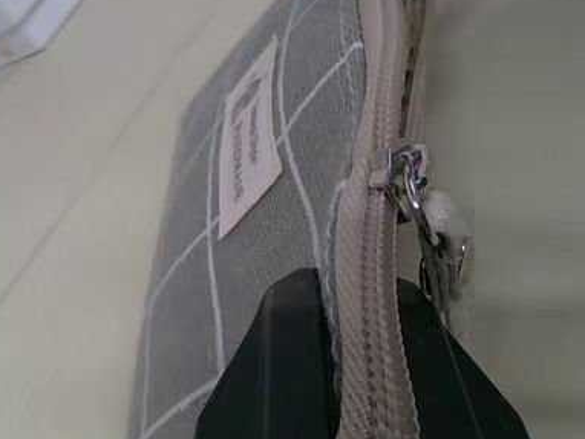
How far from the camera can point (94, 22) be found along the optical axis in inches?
18.73

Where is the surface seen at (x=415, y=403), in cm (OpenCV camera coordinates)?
(1.3, 1.9, 6.3)

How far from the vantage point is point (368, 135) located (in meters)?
0.093

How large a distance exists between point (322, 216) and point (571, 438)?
61mm

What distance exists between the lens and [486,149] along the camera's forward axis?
0.543 ft

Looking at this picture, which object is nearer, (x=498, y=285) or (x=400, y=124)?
(x=400, y=124)

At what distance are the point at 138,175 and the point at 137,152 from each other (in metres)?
0.020

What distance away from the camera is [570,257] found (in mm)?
132

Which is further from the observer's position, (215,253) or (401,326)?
(215,253)

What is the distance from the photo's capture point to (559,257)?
13.3cm

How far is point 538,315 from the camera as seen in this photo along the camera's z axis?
0.127 meters

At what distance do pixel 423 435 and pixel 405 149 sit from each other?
0.043m

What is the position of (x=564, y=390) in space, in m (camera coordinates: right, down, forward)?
(0.052, 0.033, 0.115)

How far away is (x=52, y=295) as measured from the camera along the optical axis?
0.824 ft

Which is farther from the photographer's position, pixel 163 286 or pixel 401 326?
pixel 163 286

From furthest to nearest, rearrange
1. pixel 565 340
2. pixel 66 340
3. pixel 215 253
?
pixel 66 340 → pixel 215 253 → pixel 565 340

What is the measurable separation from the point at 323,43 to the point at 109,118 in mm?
221

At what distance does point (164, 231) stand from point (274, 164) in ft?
0.281

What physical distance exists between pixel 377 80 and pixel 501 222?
5.8 cm

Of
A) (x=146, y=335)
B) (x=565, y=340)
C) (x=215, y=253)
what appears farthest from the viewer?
(x=146, y=335)

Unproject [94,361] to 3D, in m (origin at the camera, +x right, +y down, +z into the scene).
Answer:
(-0.069, 0.050, 0.206)

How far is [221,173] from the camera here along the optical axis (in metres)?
0.165

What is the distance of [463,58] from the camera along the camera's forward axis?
0.645ft
